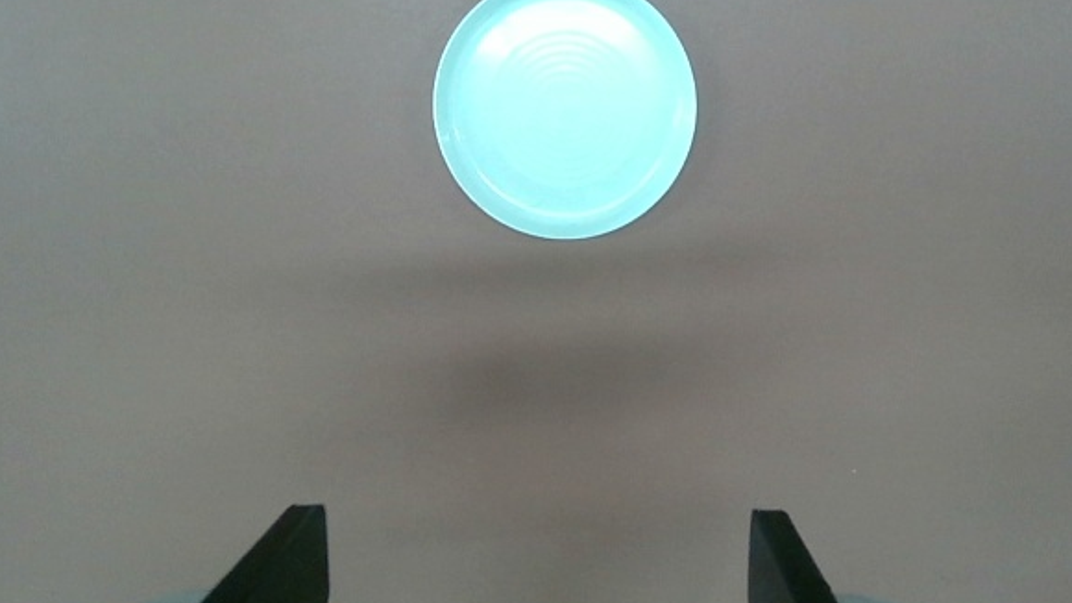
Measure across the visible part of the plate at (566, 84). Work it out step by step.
Actual size ≈ 18.5 cm
Edge pixels: (435, 104), (695, 104)
Apparent size = 695 - 435 = 260 px
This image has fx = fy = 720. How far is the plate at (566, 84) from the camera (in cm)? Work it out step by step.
Depth = focal length · actual size / apparent size = 720 · 18.5 / 260 = 51.2 cm
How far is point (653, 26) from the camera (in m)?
0.501
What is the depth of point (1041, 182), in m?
0.544
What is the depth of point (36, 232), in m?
0.523
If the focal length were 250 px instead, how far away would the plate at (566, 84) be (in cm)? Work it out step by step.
Depth = focal length · actual size / apparent size = 250 · 18.5 / 260 = 17.8 cm
